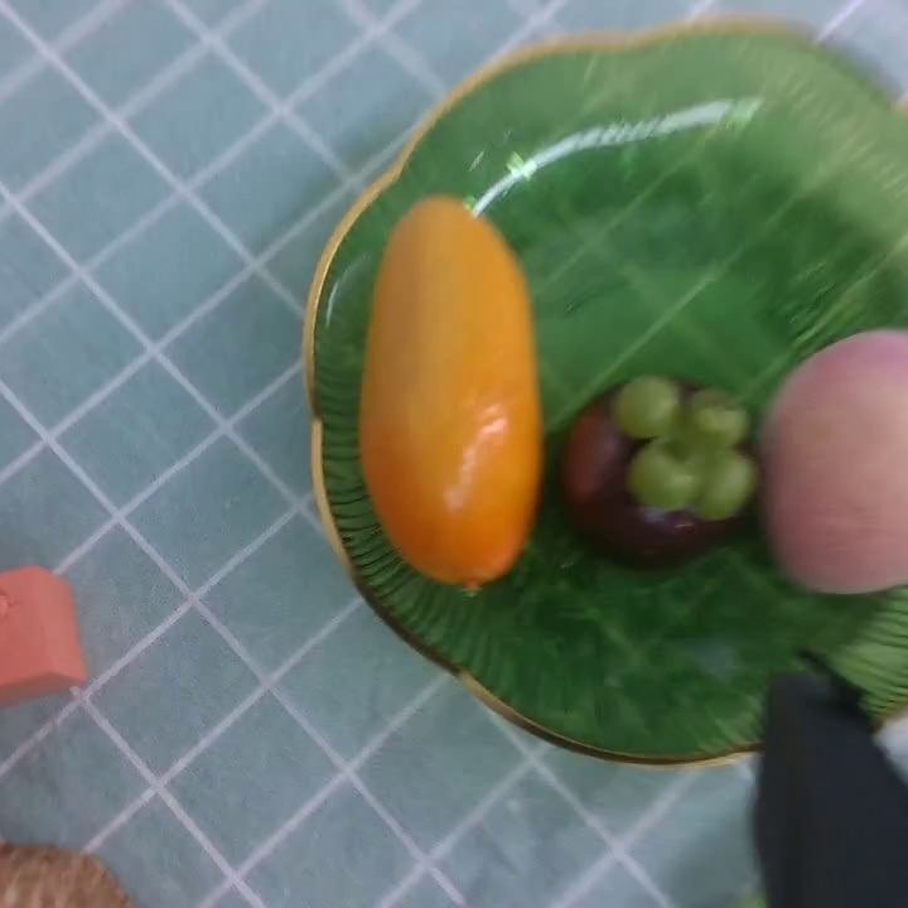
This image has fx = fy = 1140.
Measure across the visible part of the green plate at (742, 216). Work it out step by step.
Actual span ≈ 23.1 cm
Edge pixels: (470, 688), (907, 116)
Span in pixels = √((907 - 470)² + (688 - 116)²) = 720 px
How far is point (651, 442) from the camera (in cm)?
33.6
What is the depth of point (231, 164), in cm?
44.0
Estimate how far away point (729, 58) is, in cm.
38.4
